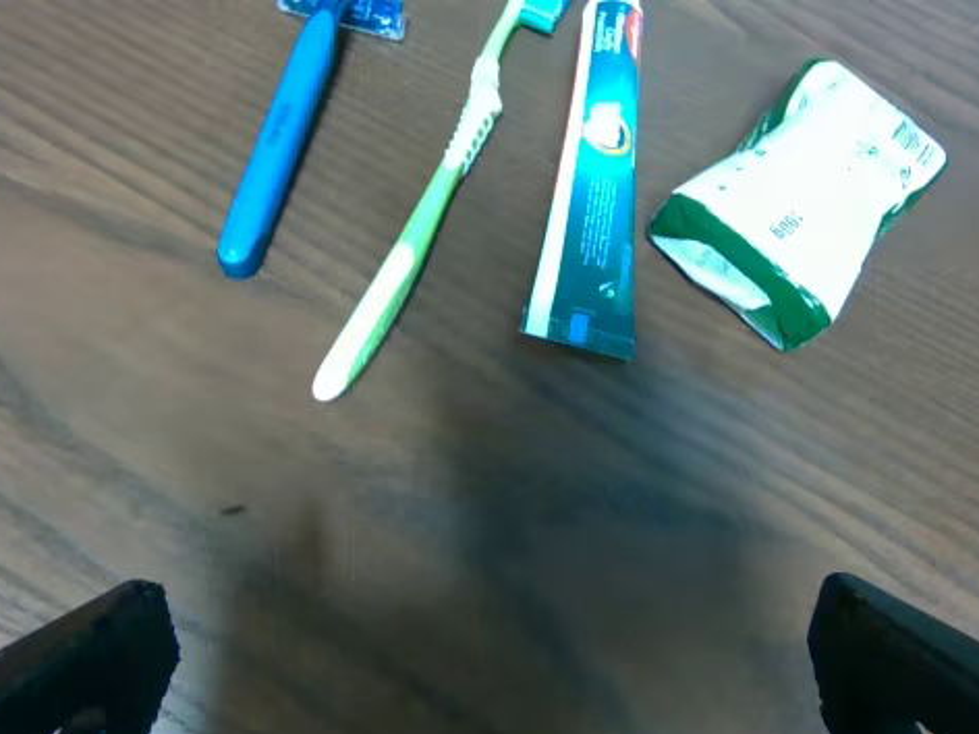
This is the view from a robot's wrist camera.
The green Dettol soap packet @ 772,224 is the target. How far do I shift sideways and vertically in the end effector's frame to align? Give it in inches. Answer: 3 inches to the right, 1 inch up
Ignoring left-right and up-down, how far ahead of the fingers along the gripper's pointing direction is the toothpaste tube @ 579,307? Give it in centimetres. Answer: Around 11 centimetres
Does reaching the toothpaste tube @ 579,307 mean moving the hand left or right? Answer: Right
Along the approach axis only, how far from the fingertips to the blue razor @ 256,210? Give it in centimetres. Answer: Around 12 centimetres
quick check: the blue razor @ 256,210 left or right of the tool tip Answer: Left
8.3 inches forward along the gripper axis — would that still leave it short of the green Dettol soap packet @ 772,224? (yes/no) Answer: No
